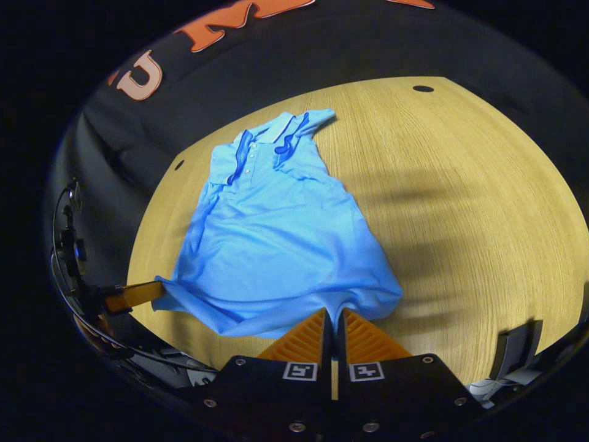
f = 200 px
the point at (289,371) vs the point at (473,339), which is further away
The point at (473,339).
which one is more distant the point at (451,264) or the point at (454,130)
The point at (454,130).
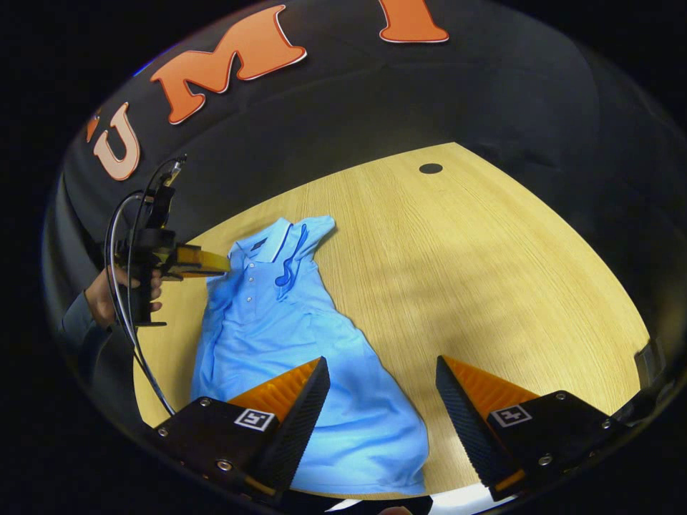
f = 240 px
the point at (510,325) vs the point at (547,234), which is further away
The point at (547,234).
which one is more distant the point at (319,148) or the point at (476,169)
The point at (319,148).
